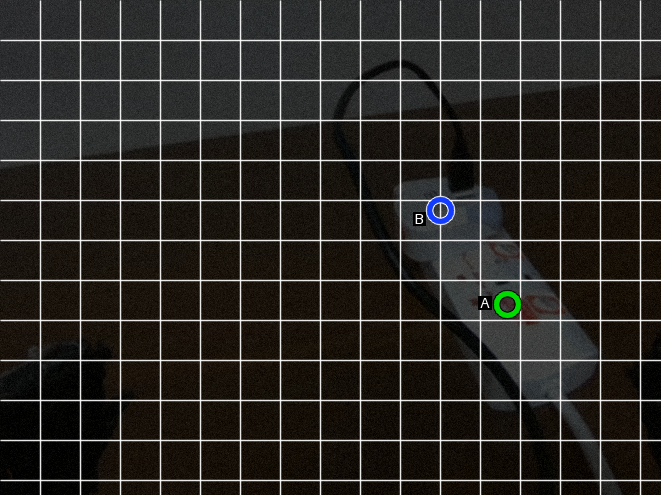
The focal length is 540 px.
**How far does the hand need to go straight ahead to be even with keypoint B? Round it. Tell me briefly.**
9 inches or so.

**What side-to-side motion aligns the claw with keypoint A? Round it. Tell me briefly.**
Roughly 3 inches to the right for keypoint A.

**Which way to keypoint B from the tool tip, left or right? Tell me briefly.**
Right, that's it.

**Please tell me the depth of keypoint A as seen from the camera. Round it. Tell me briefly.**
Somewhere near 12 inches.

